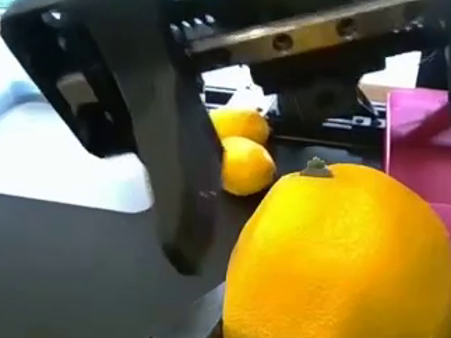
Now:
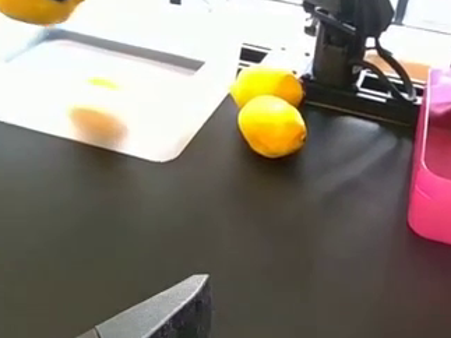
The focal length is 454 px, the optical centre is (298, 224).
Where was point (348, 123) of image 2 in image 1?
[317, 152]
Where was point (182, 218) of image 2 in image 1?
[161, 266]
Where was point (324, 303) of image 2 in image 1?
hidden
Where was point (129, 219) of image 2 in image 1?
[108, 274]
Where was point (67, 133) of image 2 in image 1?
[43, 195]
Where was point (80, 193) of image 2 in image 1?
[59, 253]
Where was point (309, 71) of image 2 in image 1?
[274, 107]
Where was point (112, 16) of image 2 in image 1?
hidden
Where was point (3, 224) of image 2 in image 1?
out of view
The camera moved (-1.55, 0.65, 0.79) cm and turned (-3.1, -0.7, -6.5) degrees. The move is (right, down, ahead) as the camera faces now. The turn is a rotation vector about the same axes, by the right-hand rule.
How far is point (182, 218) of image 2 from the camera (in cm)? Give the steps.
In image 1: (161, 266)
Lens distortion: small
Without the rotation = (161, 266) rotated by (3.1, 0.7, 6.5) degrees = (165, 226)
Disparity in x = 165 - 182 = -17 px
Pixels from centre = 165 - 298 = -133 px
Depth = (focal length · move right - pixels from centre · move ahead) / disparity = (454 · (-1.55) - (-133) · 0.79) / (-17) = (-703.7 - (-105.07)) / (-17) = -598.63 / (-17) = 35.2 cm
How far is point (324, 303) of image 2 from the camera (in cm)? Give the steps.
In image 1: hidden, so can't triangulate
Estimated depth ≈ 31.2 cm
